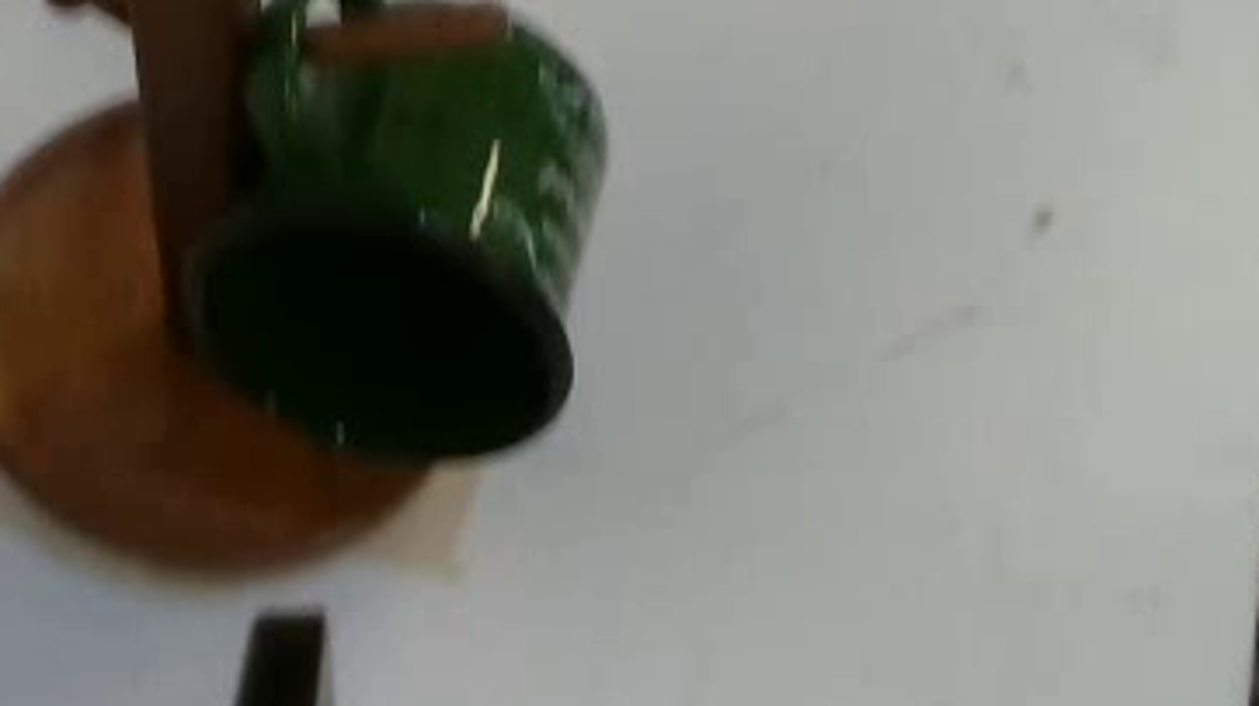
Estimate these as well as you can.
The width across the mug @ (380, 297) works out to seventy-three millimetres.
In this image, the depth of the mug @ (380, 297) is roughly four hundred eighty-nine millimetres.
